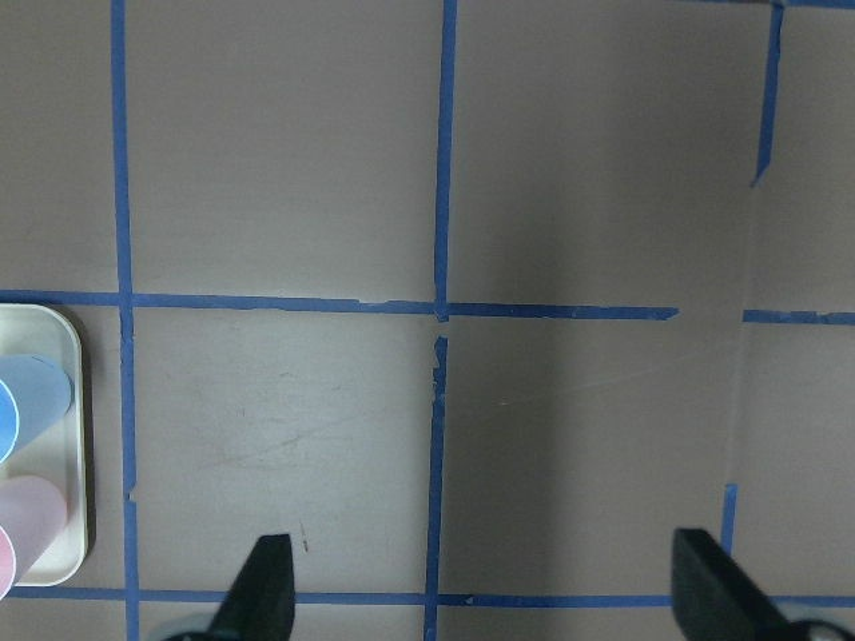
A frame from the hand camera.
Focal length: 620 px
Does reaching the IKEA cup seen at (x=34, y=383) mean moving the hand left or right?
From what I can see, left.
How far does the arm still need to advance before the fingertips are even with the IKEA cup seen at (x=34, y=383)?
Looks like 257 mm.
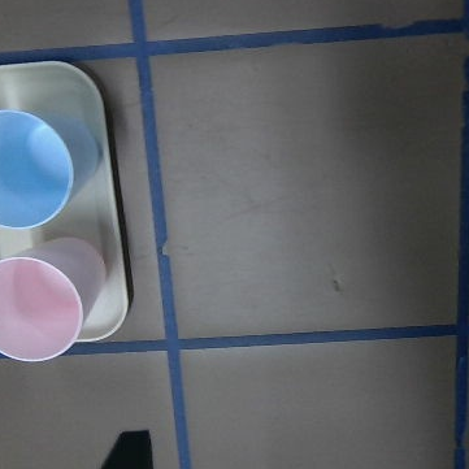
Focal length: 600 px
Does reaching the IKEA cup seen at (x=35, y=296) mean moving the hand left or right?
From what I can see, left.
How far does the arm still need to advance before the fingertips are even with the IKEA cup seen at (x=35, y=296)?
Looks like 274 mm.
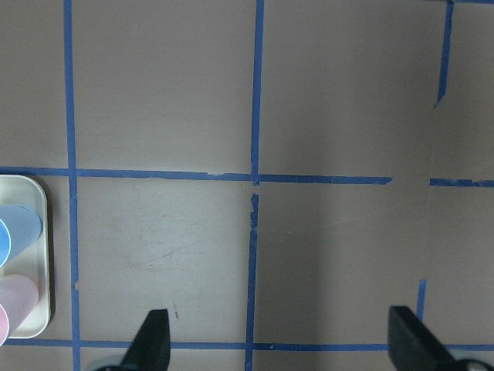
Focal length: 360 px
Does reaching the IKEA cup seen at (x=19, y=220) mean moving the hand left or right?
From what I can see, left.
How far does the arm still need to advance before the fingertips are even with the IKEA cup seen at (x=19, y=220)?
Looks like 257 mm.
